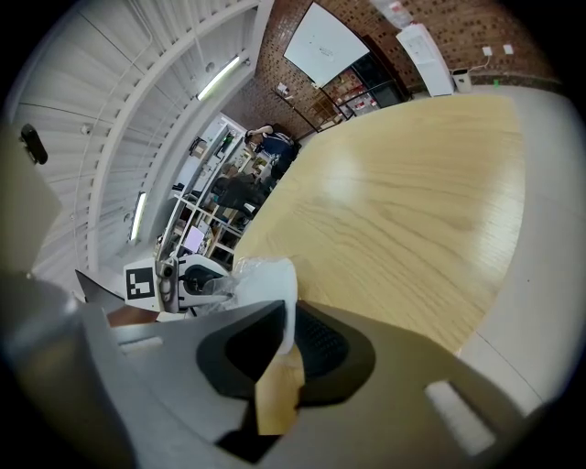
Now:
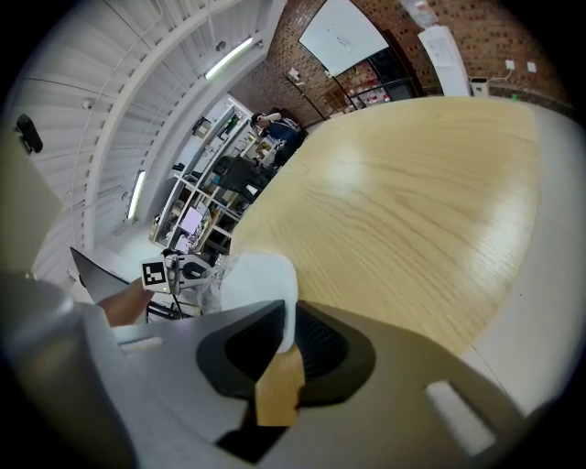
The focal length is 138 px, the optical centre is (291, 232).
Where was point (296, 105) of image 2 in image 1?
[287, 119]
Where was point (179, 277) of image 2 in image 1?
moved
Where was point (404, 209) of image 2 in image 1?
[387, 222]
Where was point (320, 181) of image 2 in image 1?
[312, 198]
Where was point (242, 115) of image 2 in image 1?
[236, 133]
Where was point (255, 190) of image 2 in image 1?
[252, 208]
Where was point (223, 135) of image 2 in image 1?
[220, 153]
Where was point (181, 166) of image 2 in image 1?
[181, 186]
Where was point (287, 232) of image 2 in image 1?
[284, 249]
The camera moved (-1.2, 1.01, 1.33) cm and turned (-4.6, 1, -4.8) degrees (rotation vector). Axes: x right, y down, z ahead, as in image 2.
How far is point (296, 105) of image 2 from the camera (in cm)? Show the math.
Same point in image 1: (287, 119)
Lens distortion: too large to triangulate
Depth ≈ 345.3 cm
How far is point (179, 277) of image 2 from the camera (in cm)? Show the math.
Same point in image 1: it moved, so can't triangulate
Depth ≈ 29.2 cm
